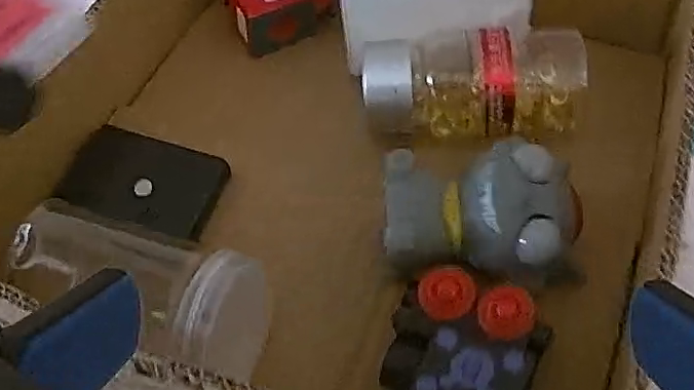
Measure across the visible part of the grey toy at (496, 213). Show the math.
Actual size ≈ 6.9 cm
Endpoints: (385, 213), (581, 213)
Size in the image = 581 − 385 = 196 px
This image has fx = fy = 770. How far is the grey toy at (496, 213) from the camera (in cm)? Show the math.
Depth = focal length × actual size / size in the image = 770 × 6.9 / 196 = 27.1 cm
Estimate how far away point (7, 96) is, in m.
0.17
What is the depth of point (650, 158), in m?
0.32
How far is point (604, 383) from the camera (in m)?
0.25
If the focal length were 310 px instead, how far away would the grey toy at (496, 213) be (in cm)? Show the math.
Depth = focal length × actual size / size in the image = 310 × 6.9 / 196 = 10.9 cm
